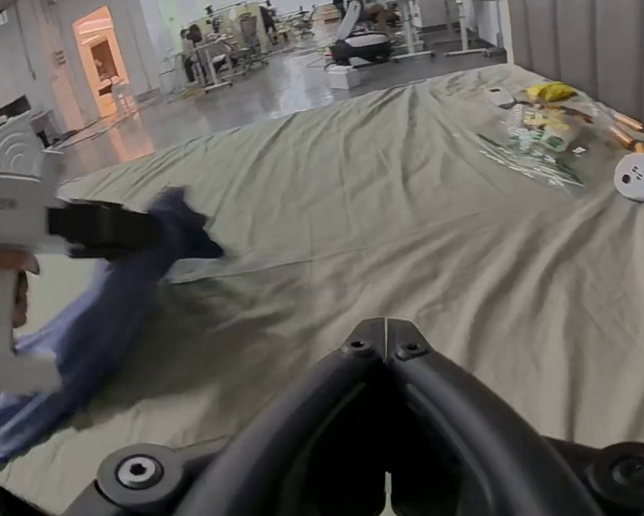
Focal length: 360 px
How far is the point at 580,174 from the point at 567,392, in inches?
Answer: 14.4 in
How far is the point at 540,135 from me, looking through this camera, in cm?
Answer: 49.9 cm
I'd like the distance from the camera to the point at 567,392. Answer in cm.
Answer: 25.4 cm
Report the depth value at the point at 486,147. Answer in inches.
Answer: 23.1 in
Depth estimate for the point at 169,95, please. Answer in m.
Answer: 5.925 m
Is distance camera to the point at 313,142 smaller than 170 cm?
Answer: yes
